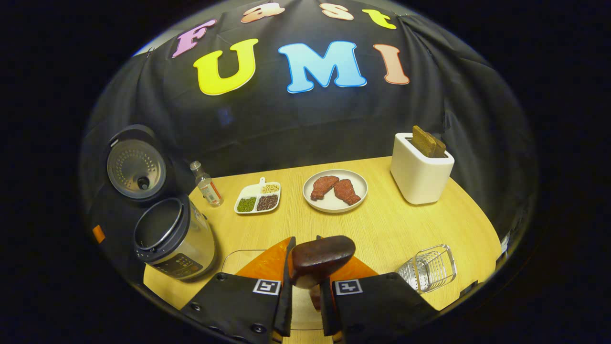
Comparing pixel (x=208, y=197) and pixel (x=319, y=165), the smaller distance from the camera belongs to pixel (x=208, y=197).
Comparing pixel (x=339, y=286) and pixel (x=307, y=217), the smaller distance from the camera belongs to pixel (x=339, y=286).
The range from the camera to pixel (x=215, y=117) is 22.3 in.
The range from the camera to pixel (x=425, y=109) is 24.5 in.
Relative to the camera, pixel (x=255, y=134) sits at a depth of 25.3 in.
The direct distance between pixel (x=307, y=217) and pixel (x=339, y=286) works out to 14.0 in.
